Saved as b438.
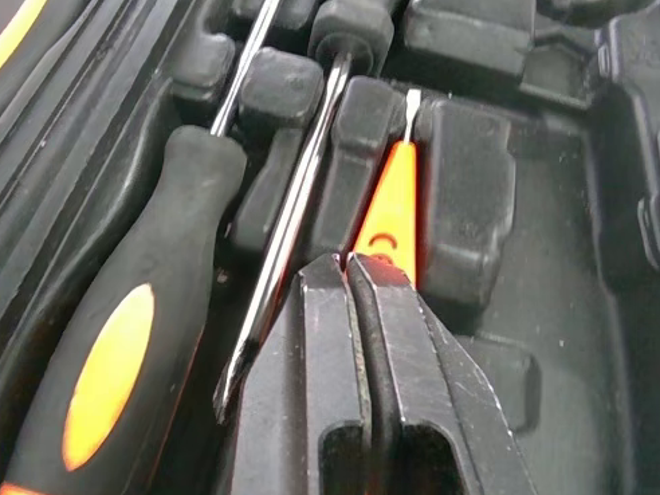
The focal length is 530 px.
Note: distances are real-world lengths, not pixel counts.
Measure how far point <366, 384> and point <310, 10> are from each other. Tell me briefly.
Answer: Roughly 119 mm in a straight line.
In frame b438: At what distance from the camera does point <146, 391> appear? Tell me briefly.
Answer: That's 86 mm.
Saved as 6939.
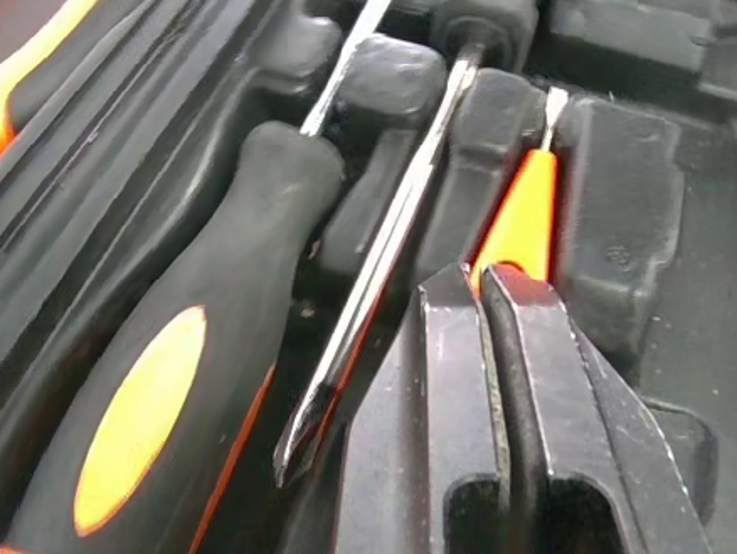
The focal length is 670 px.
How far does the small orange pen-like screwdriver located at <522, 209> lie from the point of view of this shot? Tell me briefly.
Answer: The depth is 113 mm.
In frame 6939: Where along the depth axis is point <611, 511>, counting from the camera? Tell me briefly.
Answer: 60 mm or so.
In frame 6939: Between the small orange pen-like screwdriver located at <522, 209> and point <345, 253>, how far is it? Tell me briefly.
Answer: Just about 31 mm.
